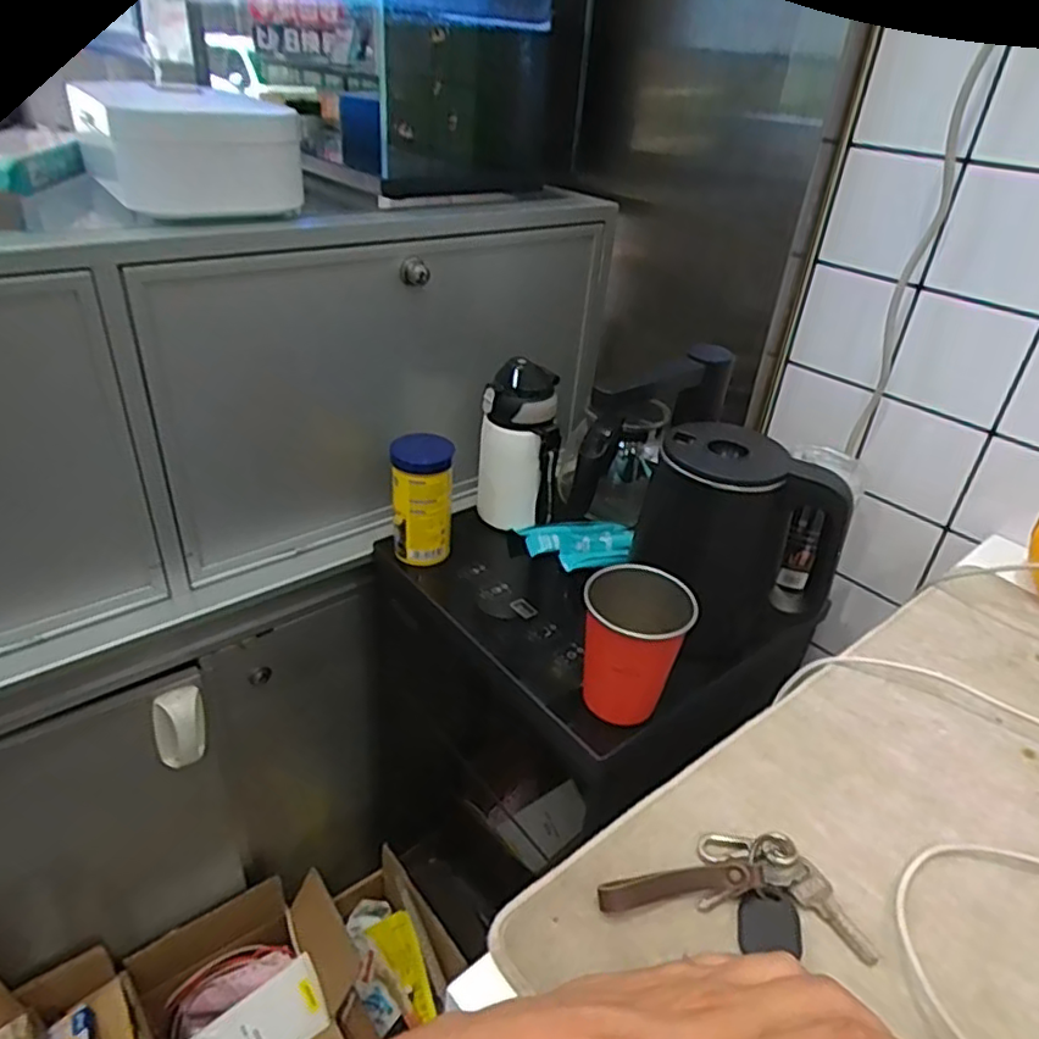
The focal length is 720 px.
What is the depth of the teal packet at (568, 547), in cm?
72.4
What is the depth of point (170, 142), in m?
0.510
